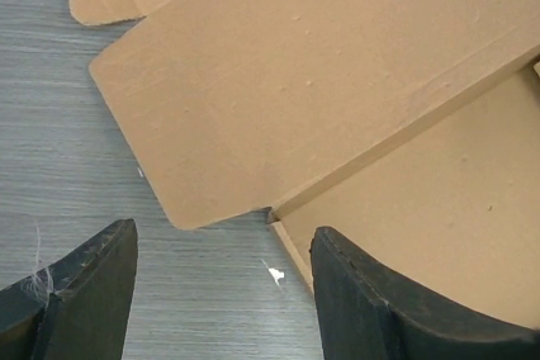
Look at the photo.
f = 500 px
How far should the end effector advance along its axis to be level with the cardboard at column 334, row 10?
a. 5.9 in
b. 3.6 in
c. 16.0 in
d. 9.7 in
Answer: d. 9.7 in
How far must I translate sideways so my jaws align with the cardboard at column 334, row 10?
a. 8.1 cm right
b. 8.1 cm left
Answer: a. 8.1 cm right
